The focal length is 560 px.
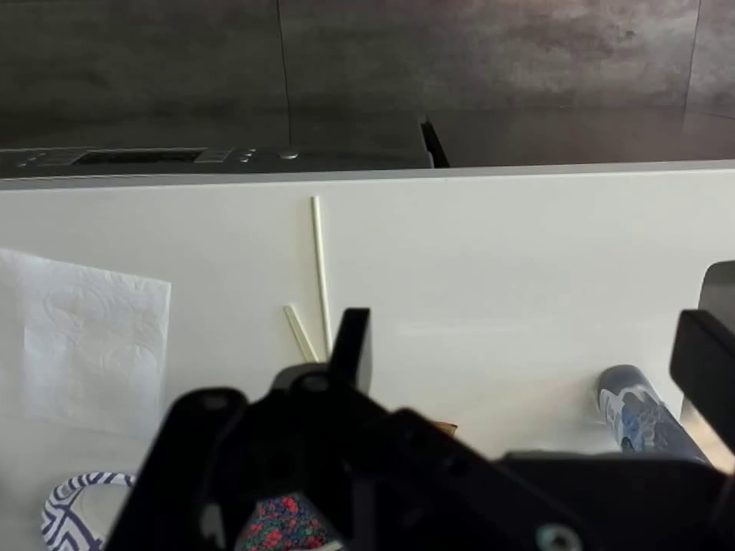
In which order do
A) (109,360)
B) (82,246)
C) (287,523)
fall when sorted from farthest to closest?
(287,523), (109,360), (82,246)

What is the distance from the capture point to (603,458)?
9.3 cm

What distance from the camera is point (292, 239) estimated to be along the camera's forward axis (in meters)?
0.51

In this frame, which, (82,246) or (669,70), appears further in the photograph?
(669,70)

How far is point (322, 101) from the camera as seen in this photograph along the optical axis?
1.25m

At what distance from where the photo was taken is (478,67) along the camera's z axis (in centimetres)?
120.0

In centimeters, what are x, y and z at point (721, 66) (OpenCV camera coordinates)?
(76.8, -45.4, 116.2)

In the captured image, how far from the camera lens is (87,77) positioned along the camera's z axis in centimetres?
126.1

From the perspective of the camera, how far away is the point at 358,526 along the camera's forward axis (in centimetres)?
10.0

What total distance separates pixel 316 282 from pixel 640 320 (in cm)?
30.8

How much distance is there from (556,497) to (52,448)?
65.1cm

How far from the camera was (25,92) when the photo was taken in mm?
1280

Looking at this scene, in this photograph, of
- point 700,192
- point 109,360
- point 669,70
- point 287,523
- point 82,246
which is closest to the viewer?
point 700,192

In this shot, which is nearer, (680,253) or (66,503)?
(680,253)

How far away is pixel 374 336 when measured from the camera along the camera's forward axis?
0.54 m

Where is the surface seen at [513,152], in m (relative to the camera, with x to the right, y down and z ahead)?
(0.160, -0.135, 0.603)

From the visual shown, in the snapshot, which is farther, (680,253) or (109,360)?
(109,360)

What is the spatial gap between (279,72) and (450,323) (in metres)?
0.89

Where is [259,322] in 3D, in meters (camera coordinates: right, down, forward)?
(-0.100, 0.044, 0.540)

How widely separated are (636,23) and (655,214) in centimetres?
87.9

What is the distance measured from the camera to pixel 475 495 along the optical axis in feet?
0.25

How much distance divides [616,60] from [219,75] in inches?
33.71

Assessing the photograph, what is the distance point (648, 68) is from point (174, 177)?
1.08 meters
